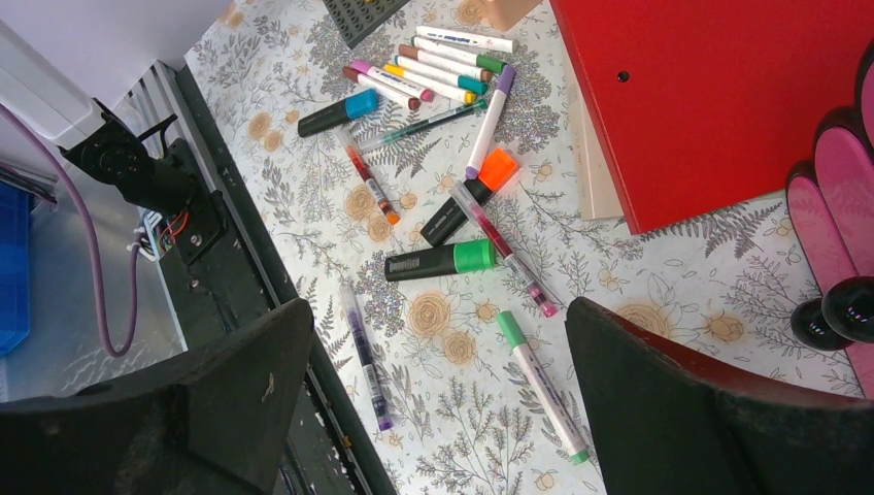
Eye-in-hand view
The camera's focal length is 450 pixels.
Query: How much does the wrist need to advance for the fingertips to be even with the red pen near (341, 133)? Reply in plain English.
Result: About 34.5 cm, forward only.
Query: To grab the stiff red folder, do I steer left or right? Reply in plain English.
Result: My answer: right.
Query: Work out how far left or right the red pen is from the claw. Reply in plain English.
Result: Approximately 11.2 cm to the left.
